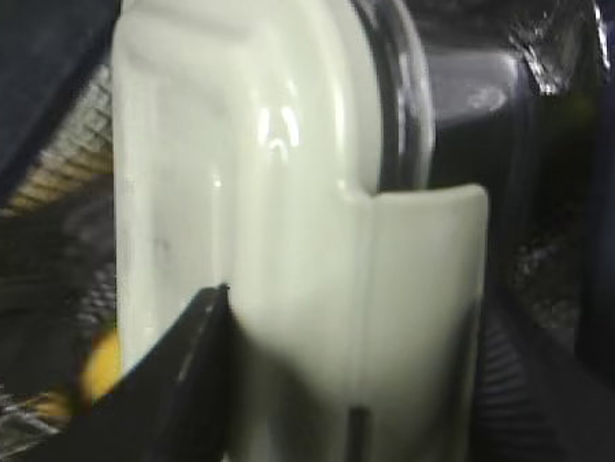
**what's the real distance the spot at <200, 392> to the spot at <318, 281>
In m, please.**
about 0.023 metres

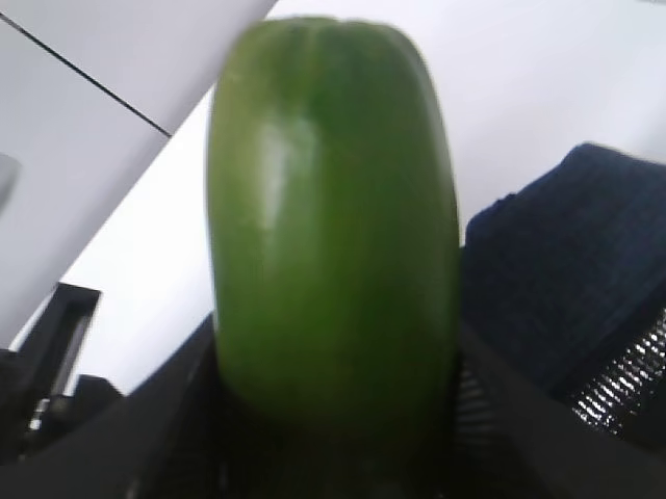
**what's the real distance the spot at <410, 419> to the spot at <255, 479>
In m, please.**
about 0.030 metres

